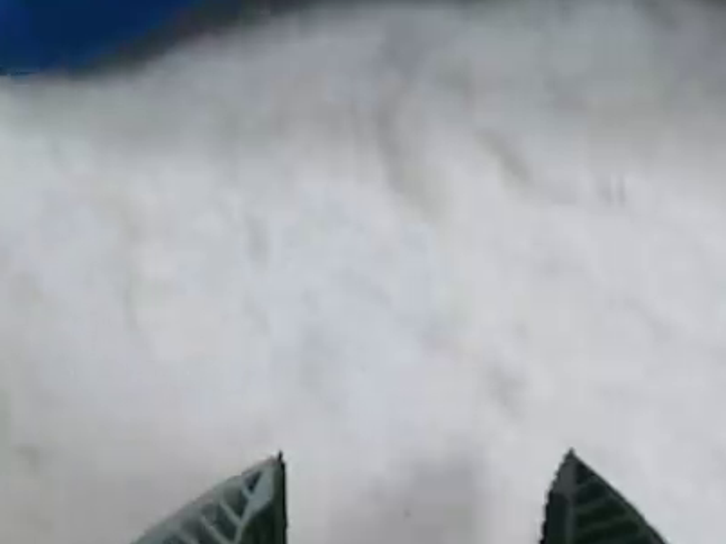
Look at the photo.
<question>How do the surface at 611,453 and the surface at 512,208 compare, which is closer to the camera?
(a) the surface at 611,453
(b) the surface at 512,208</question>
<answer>(a)</answer>
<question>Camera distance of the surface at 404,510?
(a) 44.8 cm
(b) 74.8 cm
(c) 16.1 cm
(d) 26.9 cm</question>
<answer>(c)</answer>
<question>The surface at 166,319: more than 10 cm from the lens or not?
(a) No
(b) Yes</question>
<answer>(b)</answer>
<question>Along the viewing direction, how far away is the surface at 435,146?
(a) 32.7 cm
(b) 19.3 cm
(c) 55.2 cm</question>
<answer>(b)</answer>
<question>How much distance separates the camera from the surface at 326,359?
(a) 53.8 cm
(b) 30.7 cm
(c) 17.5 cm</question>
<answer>(c)</answer>
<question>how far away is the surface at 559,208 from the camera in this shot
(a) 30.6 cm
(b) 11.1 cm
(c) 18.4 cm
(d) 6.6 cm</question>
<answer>(c)</answer>
